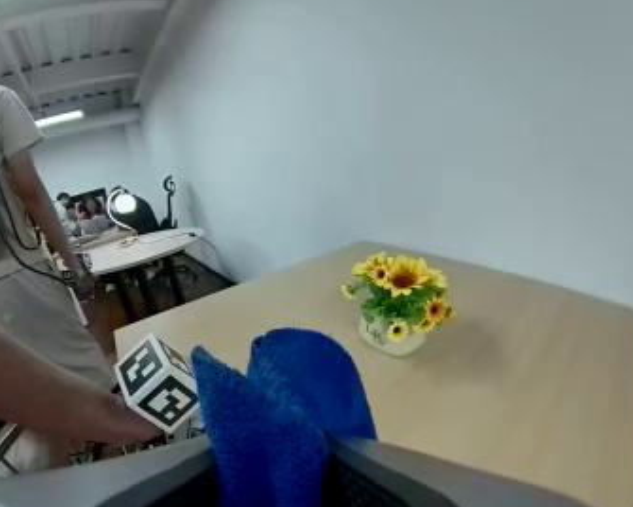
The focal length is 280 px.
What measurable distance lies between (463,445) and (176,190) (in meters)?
3.487

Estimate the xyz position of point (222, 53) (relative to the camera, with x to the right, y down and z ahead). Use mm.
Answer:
(-578, -1310, 1639)

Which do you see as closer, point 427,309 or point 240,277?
point 427,309

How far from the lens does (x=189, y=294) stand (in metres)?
2.689

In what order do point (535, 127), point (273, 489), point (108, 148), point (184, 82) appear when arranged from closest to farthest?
point (273, 489) < point (535, 127) < point (184, 82) < point (108, 148)

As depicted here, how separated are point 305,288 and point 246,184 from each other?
1.282m

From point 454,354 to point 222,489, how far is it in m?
0.505

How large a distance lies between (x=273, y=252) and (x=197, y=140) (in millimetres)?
1278

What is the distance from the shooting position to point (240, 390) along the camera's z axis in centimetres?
8.5

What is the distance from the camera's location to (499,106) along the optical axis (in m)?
0.693

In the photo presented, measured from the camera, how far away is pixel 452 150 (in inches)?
33.06

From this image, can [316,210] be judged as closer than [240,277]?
Yes

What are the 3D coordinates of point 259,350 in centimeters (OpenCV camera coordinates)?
(-2.3, 3.9, 10.8)

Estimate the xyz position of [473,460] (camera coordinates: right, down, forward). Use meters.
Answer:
(0.199, 0.244, 0.272)

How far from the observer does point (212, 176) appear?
7.364 feet

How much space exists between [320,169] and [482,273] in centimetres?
83.1

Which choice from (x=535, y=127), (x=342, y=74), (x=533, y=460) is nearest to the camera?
(x=533, y=460)

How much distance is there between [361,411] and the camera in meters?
0.109

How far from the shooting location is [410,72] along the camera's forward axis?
33.69 inches

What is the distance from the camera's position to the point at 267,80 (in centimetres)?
140.2

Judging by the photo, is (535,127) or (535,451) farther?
(535,127)

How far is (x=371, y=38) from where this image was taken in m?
0.912

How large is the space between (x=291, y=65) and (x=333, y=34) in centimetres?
28.9
